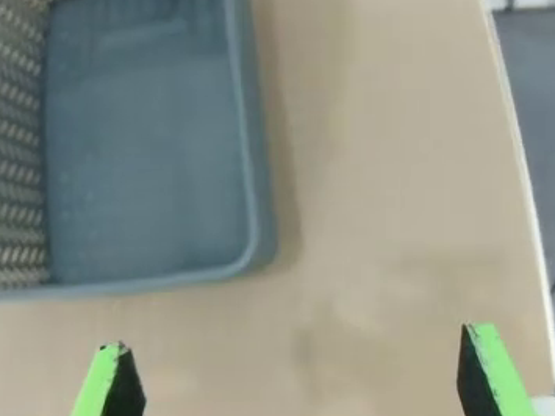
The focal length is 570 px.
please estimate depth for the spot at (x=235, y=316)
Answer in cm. 44.3cm
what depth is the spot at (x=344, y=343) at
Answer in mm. 426mm
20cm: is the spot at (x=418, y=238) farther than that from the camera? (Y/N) Y
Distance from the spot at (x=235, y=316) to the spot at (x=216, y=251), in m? 0.054m
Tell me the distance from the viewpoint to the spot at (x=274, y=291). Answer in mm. 441mm
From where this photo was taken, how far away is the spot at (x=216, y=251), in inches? 17.6in
